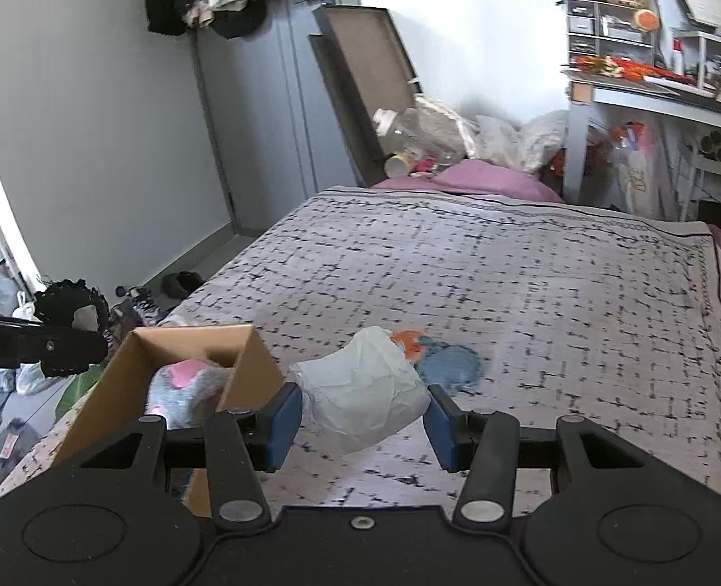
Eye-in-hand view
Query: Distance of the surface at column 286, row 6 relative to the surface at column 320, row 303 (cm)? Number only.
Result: 119.2
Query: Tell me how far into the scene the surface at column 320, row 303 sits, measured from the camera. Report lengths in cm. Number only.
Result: 54.2
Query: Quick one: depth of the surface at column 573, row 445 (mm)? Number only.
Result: 72
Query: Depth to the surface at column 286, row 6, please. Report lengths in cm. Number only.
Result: 115.6
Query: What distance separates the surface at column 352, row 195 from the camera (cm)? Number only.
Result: 81.3
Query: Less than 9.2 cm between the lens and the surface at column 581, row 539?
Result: Yes
